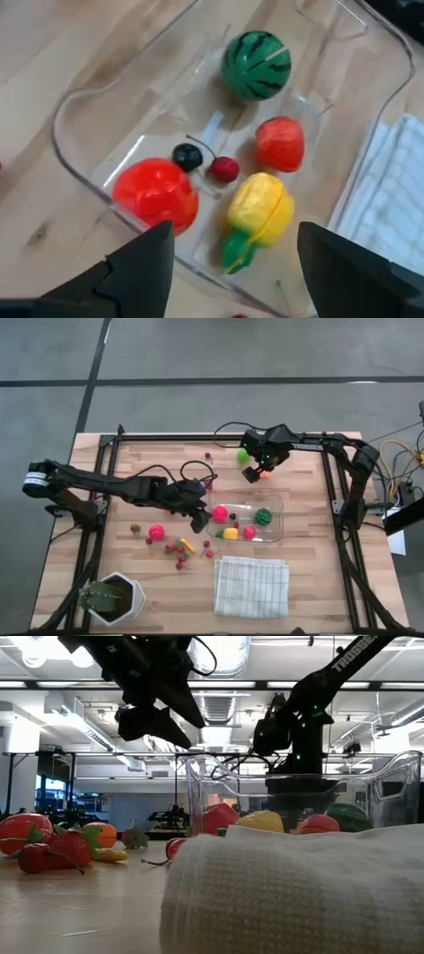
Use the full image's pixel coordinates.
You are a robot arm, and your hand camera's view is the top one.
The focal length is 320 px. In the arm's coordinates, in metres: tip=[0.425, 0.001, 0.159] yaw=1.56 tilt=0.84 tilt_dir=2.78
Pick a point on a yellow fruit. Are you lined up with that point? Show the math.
Yellow fruit: at (258, 208)
Spot straight below the gripper: (152, 281)
Offset right in the image: about 0.065 m
Offset up in the image: about 0.049 m
Image right, in the arm's axes = (cos(yaw), sin(yaw)) = (cos(1.56), sin(1.56)) = (0.011, 1.000)
Image up, in the arm's axes = (-sin(yaw), cos(yaw)) = (-1.000, 0.011)
Move = offset right * image right + offset up * image up = 0.065 * (0.011, 1.000) + 0.049 * (-1.000, 0.011) = (-0.048, 0.066) m
Target = tip + move = (0.425, 0.001) + (-0.048, 0.066) = (0.377, 0.067) m
Length of the move = sqrt((-0.048)^2 + 0.066^2) = 0.082 m
Lined up (within 0.02 m)? 0.082 >= 0.02, so no
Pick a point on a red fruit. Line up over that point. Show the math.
Red fruit: at (280, 144)
Spot straight below the gripper: (152, 281)
Offset right in the image: about 0.090 m
Offset up in the image: about 0.108 m
Image right, in the arm's axes = (cos(yaw), sin(yaw)) = (cos(1.56), sin(1.56)) = (0.011, 1.000)
Image up, in the arm's axes = (-sin(yaw), cos(yaw)) = (-1.000, 0.011)
Move = offset right * image right + offset up * image up = 0.090 * (0.011, 1.000) + 0.108 * (-1.000, 0.011) = (-0.107, 0.091) m
Target = tip + move = (0.425, 0.001) + (-0.107, 0.091) = (0.318, 0.092) m
Length of the move = sqrt((-0.107)^2 + 0.091^2) = 0.140 m
Lined up before the move (within 0.02 m)? 0.140 >= 0.02, so no
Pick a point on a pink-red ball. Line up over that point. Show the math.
Pink-red ball: at (154, 192)
Spot straight below the gripper: (152, 281)
Offset right in the image: about -0.014 m
Offset up in the image: about 0.046 m
Image right, in the arm's axes = (cos(yaw), sin(yaw)) = (cos(1.56), sin(1.56)) = (0.011, 1.000)
Image up, in the arm's axes = (-sin(yaw), cos(yaw)) = (-1.000, 0.011)
Move = offset right * image right + offset up * image up = -0.014 * (0.011, 1.000) + 0.046 * (-1.000, 0.011) = (-0.046, -0.013) m
Target = tip + move = (0.425, 0.001) + (-0.046, -0.013) = (0.379, -0.012) m
Length of the move = sqrt((-0.046)^2 + (-0.013)^2) = 0.048 m
Lined up before the move (within 0.02 m)? 0.048 >= 0.02, so no
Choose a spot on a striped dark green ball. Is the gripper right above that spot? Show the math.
Striped dark green ball: at (256, 65)
Spot straight below the gripper: (152, 281)
Offset right in the image: about 0.066 m
Offset up in the image: about 0.176 m
Image right, in the arm's axes = (cos(yaw), sin(yaw)) = (cos(1.56), sin(1.56)) = (0.011, 1.000)
Image up, in the arm's axes = (-sin(yaw), cos(yaw)) = (-1.000, 0.011)
Move = offset right * image right + offset up * image up = 0.066 * (0.011, 1.000) + 0.176 * (-1.000, 0.011) = (-0.175, 0.068) m
Target = tip + move = (0.425, 0.001) + (-0.175, 0.068) = (0.250, 0.069) m
Length of the move = sqrt((-0.175)^2 + 0.068^2) = 0.188 m
Lined up (within 0.02 m)? 0.188 >= 0.02, so no
